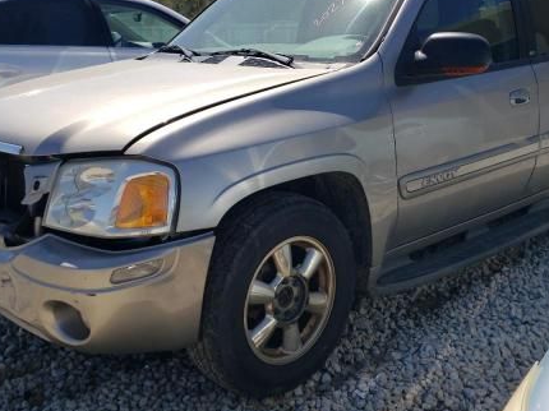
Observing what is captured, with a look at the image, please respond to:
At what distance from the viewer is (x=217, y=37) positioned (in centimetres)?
337

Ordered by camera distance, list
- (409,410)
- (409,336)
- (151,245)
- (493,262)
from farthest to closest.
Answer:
(493,262) → (409,336) → (409,410) → (151,245)

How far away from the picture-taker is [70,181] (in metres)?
2.08

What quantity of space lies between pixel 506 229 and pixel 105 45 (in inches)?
142

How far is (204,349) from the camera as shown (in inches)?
88.4

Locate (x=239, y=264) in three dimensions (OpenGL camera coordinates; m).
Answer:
(-0.12, -0.21, -2.18)

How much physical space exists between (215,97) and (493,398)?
1.64m

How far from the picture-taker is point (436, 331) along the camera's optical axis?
3063 millimetres

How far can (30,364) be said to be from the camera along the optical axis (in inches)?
109

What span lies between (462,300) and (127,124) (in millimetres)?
2126

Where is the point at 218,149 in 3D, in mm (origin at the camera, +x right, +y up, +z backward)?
(-187, 188, -2110)

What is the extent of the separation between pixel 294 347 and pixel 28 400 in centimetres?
109

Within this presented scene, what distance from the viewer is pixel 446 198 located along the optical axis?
2969 mm

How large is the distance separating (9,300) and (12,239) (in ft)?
0.71

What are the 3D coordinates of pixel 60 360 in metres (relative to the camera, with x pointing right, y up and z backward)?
(-0.95, -0.69, -2.80)

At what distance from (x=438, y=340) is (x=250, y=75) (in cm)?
151

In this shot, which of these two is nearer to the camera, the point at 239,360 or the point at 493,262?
the point at 239,360

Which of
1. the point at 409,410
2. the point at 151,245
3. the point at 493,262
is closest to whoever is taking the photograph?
the point at 151,245

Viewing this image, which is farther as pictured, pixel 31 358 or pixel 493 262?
pixel 493 262

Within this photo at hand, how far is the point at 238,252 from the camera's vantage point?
7.16 ft

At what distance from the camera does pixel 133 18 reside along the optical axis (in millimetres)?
5658

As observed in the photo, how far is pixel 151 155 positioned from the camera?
2.01m
